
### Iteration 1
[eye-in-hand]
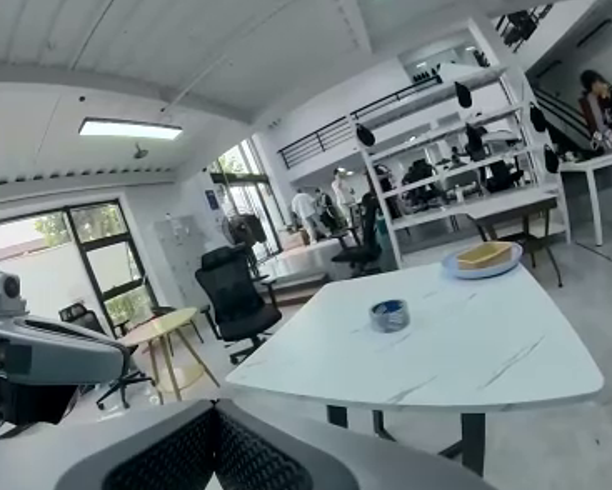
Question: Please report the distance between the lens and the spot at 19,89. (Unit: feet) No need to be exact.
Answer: 3 feet.


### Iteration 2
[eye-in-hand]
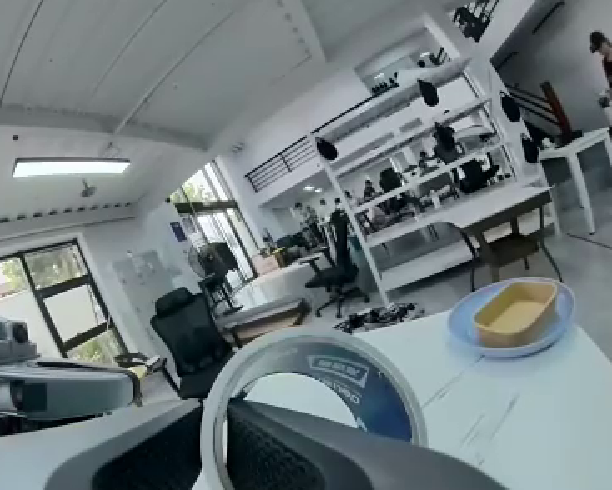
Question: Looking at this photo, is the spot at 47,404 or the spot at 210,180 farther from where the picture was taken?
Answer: The spot at 210,180.

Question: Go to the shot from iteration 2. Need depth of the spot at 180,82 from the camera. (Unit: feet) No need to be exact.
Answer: 7 feet.

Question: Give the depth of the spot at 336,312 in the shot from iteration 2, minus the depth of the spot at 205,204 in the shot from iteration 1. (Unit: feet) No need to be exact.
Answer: -7 feet.

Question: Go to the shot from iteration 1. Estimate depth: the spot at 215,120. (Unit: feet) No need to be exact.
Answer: 11 feet.

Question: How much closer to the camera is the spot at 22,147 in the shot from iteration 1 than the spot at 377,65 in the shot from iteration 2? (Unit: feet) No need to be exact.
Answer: 23 feet.

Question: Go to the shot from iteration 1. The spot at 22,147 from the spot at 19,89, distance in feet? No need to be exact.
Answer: 4 feet.

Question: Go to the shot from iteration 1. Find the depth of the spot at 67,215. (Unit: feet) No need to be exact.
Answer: 9 feet.

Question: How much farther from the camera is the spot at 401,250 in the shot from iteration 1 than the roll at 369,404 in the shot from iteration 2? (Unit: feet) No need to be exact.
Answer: 11 feet.

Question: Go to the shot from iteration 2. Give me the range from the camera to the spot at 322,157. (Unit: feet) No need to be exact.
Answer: 9 feet.

